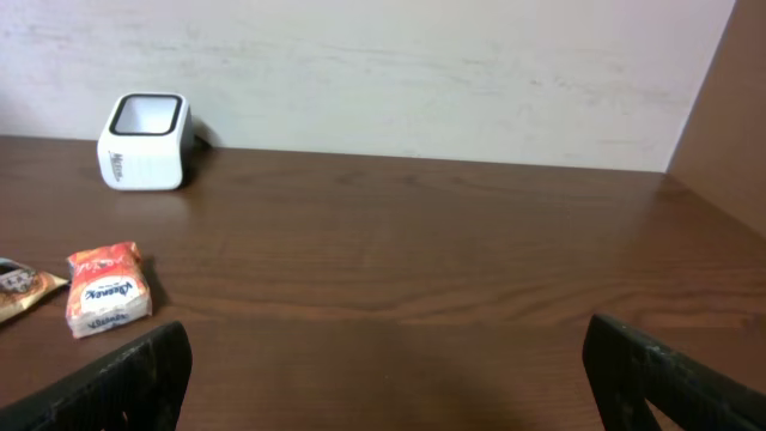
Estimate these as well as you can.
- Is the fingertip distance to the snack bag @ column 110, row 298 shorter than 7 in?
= no
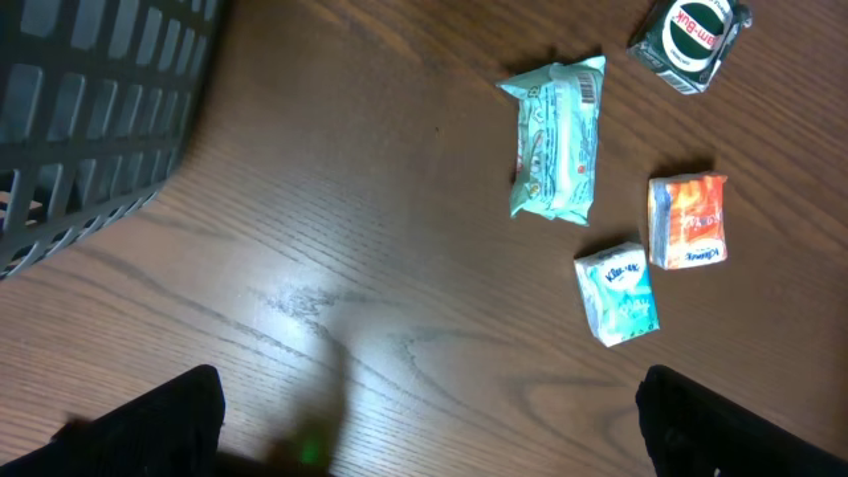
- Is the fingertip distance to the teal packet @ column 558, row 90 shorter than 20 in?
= yes
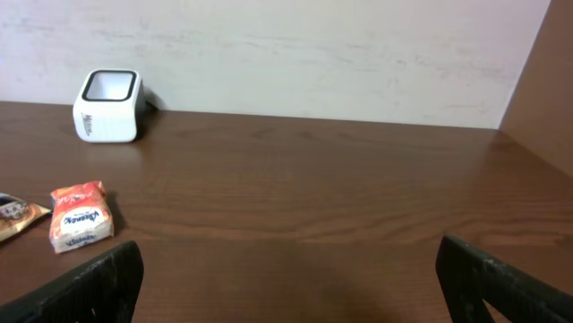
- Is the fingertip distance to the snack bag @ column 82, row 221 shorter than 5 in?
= no
